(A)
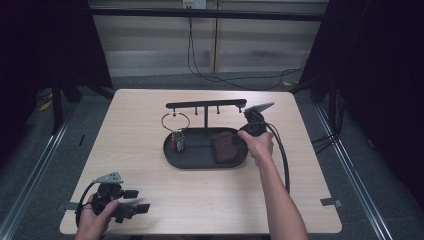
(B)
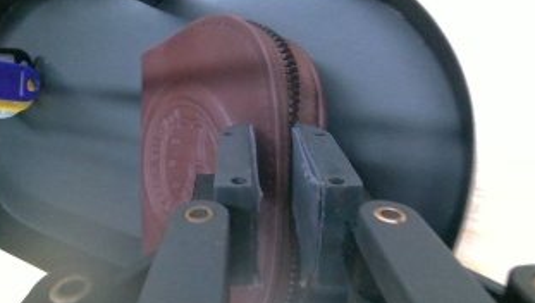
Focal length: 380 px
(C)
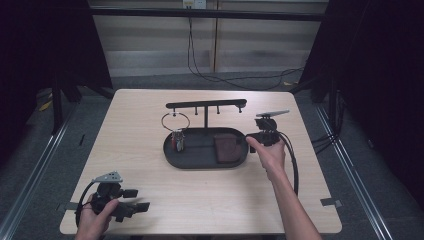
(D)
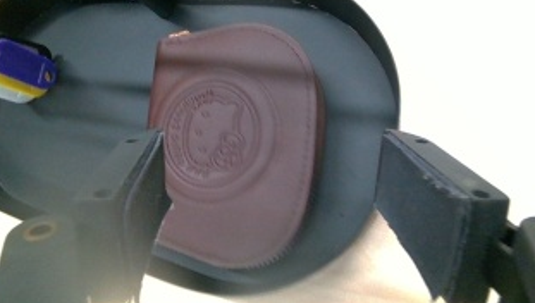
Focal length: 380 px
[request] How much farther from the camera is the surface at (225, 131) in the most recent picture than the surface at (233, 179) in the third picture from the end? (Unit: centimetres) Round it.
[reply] 9 centimetres
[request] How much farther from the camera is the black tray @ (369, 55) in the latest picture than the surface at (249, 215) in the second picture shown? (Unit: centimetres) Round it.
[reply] 10 centimetres
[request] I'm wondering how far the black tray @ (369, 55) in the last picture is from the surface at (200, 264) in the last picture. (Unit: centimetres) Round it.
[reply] 13 centimetres
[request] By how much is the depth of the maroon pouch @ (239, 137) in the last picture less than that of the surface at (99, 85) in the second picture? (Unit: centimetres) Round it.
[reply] 3 centimetres
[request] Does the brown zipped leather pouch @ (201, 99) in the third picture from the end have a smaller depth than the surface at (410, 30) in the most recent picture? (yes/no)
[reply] yes
